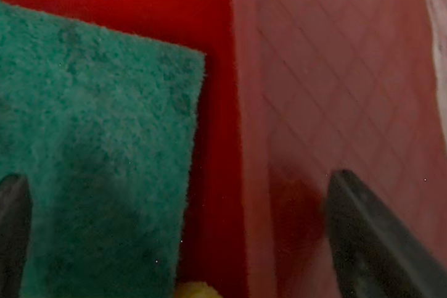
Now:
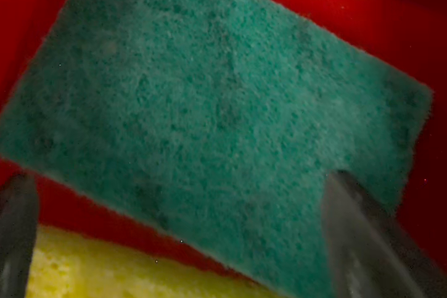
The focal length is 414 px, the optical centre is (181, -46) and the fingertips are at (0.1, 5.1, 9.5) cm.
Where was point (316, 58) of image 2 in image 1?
[89, 56]
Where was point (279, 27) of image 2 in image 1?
[44, 35]
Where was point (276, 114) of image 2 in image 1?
[54, 124]
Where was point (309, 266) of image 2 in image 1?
[114, 263]
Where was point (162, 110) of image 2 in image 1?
out of view
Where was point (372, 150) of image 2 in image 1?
[159, 126]
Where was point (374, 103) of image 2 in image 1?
[153, 81]
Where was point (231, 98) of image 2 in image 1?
out of view
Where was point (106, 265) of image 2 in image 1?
out of view
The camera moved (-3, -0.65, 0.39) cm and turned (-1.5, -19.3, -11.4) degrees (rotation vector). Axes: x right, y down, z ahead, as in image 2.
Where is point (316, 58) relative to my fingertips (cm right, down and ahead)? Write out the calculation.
In image 1: (89, 56)
Lens distortion: small
With the camera's turn undone = (89, 56) rotated by (1.5, 19.3, 11.4) degrees = (213, 36)
Disparity in x = 213 - 316 = -103 px
Pixels from centre = 213 - 181 = 32 px
Depth = (focal length · move right - pixels from centre · move ahead) / disparity = (414 · (-3) - 32 · 0.39) / (-103) = (-1242 - 12.48) / (-103) = -1254.48 / (-103) = 12.2 cm
Right of the camera ≈ 4.0 cm
Down from the camera ≈ 2.8 cm
Offset = (right, down, depth) - fingertips = (4.0, 2.8, 12.2) - (0.1, 5.1, 9.5) = (3.9, -2.3, 2.7) cm
Is that point where the fingertips would close? no
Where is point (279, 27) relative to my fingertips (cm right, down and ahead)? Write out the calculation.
In image 1: (44, 35)
Lens distortion: small
With the camera's turn undone = (44, 35) rotated by (1.5, 19.3, 11.4) degrees = (176, 6)
Disparity in x = 176 - 279 = -103 px
Pixels from centre = 176 - 181 = -5 px
Depth = (focal length · move right - pixels from centre · move ahead) / disparity = (414 · (-3) - (-5) · 0.39) / (-103) = (-1242 - (-1.95)) / (-103) = -1240.05 / (-103) = 12.0 cm
Right of the camera = (x - centre x) · depth / focal length = (279 - 181) · 12.0 / 414 = 2.8 cm
Down from the camera = (y - centre y) · depth / focal length = (27 - (-46)) · 12.0 / 414 = 2.1 cm
Offset = (right, down, depth) - fingertips = (2.8, 2.1, 12.0) - (0.1, 5.1, 9.5) = (2.7, -3.0, 2.5) cm
Is that point where the fingertips would close? no
